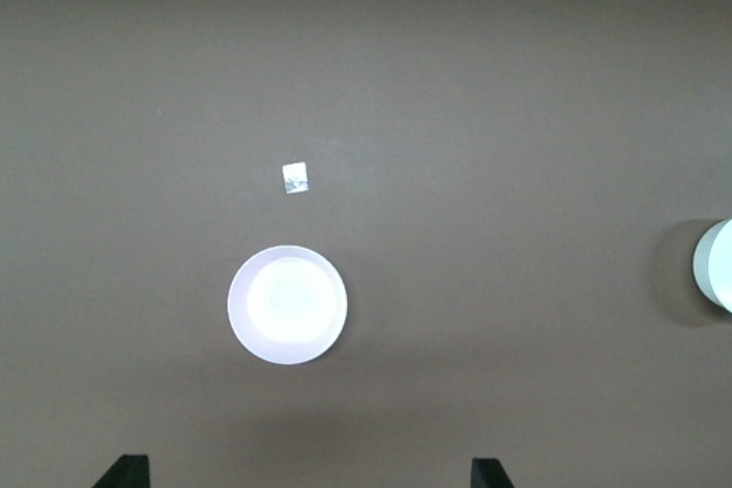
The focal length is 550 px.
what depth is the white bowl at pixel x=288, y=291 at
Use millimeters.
Around 587 mm
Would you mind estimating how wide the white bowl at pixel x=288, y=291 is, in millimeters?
Around 122 mm
